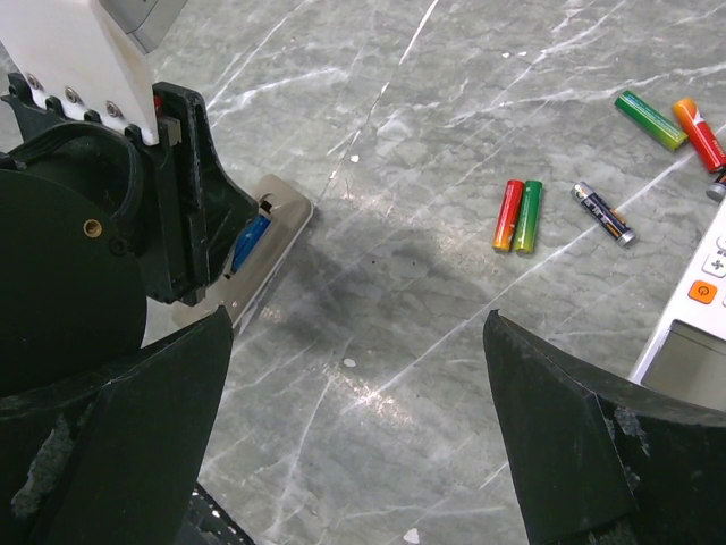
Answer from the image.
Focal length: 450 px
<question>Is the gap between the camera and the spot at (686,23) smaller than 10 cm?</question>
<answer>no</answer>
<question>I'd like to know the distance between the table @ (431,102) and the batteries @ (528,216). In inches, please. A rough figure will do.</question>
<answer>4 in</answer>
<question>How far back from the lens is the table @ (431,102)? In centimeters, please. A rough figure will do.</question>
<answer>31 cm</answer>
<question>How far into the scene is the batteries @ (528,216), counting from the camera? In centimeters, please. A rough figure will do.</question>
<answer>26 cm</answer>
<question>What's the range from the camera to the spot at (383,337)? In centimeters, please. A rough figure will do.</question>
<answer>29 cm</answer>
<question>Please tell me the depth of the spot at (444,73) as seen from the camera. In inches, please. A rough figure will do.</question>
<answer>12 in</answer>
